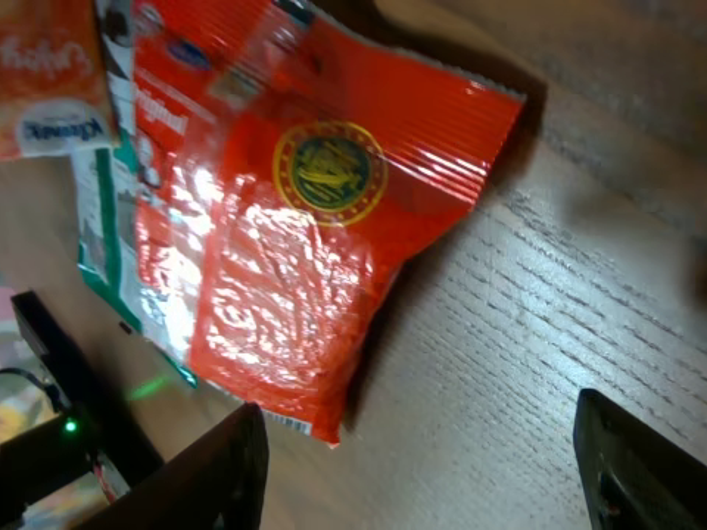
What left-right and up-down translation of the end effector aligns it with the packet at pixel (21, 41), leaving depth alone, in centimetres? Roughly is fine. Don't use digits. Fifteen centimetres left / seven centimetres up
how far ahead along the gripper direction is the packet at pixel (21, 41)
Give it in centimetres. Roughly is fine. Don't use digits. Thirteen centimetres
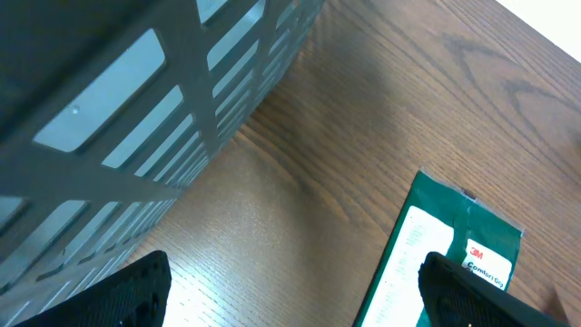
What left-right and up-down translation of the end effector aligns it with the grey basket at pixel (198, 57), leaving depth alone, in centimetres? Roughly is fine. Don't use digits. Two centimetres left / six centimetres up
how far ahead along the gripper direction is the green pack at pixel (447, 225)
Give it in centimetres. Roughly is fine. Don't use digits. Seventeen centimetres
